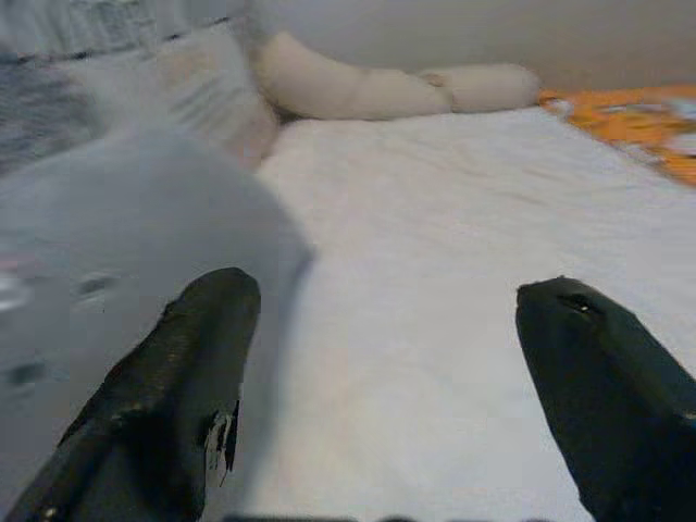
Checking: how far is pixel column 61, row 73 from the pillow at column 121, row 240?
It's about 27.9 cm.
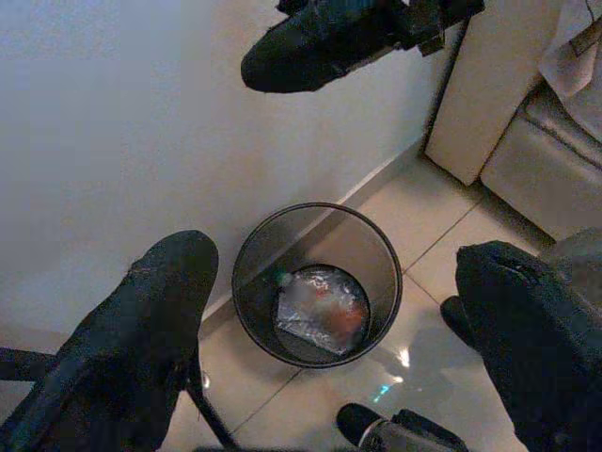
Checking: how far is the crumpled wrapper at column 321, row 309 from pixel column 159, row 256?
It's about 72.6 cm.
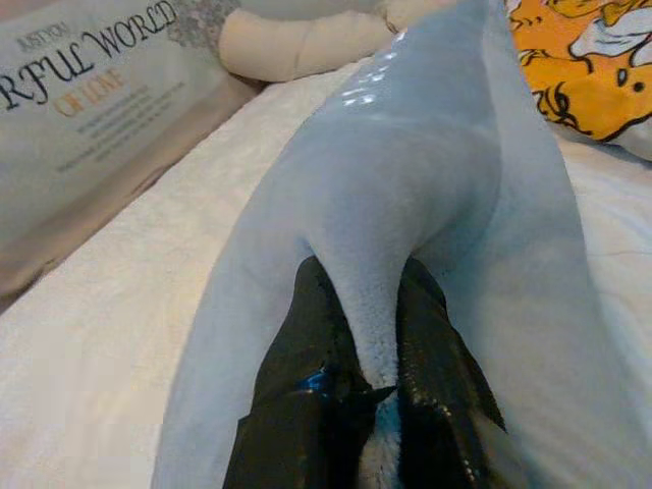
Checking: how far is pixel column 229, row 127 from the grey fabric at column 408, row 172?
It's about 100.1 cm.
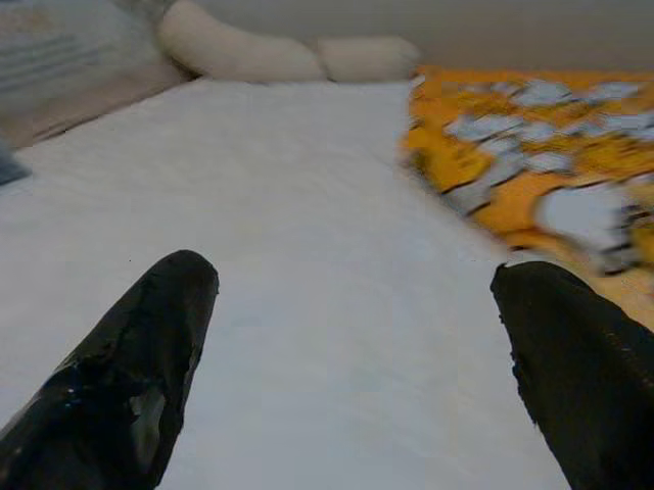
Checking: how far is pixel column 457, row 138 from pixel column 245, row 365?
It's about 58.1 cm.
